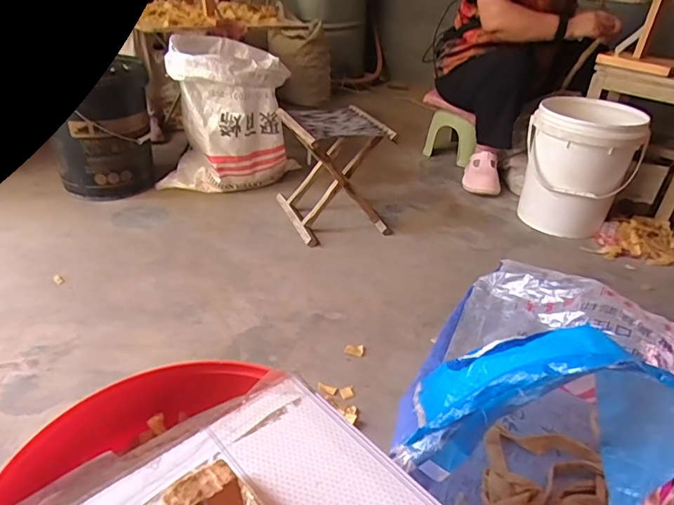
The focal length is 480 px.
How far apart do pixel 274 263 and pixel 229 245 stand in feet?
0.480

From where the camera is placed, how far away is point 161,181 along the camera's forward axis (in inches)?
62.30

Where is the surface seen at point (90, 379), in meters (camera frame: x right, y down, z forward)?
(-0.457, 0.236, 0.891)

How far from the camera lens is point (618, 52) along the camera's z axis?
1.392 metres

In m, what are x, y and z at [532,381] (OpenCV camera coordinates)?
(0.189, 0.125, 0.463)

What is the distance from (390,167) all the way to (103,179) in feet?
3.125

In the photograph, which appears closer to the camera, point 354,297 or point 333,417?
point 333,417

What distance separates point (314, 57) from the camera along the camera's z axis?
2.283 metres

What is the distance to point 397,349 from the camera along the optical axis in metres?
0.995

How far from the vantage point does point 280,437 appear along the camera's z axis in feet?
1.294

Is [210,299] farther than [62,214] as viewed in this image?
No

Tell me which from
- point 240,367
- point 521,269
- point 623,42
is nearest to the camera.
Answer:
point 240,367

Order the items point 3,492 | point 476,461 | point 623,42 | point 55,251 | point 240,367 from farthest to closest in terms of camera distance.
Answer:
point 623,42 → point 55,251 → point 476,461 → point 240,367 → point 3,492

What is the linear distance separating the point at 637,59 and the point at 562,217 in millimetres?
492

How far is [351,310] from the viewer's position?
1088mm

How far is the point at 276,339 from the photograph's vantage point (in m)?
1.008

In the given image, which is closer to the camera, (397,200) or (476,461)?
(476,461)

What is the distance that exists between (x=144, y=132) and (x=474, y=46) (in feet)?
3.548

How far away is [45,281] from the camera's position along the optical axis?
1.125 meters

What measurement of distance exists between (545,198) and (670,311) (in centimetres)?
42.4

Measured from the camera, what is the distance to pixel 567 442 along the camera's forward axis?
2.616ft

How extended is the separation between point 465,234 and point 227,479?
126.4cm

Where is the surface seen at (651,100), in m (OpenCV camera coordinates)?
(0.869, -0.420, 1.323)
